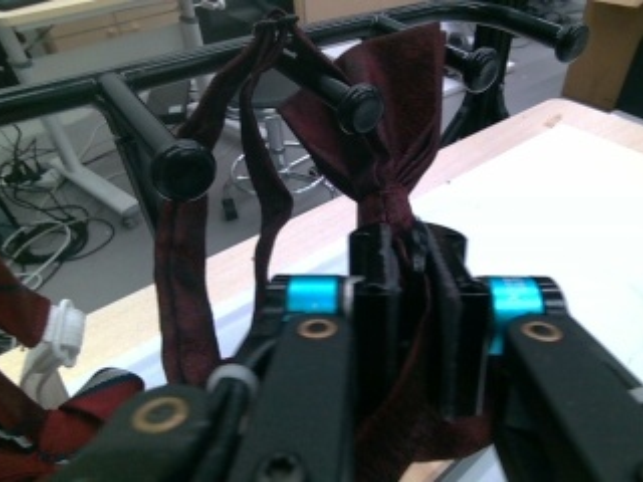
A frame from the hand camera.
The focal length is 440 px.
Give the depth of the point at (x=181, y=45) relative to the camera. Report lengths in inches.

66.6 inches

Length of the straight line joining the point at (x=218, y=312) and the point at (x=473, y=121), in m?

1.231 metres

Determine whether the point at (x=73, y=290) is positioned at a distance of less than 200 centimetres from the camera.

yes

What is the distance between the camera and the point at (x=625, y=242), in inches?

12.8 inches

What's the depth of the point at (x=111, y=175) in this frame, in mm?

1672 millimetres

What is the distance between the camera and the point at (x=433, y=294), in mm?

84 millimetres

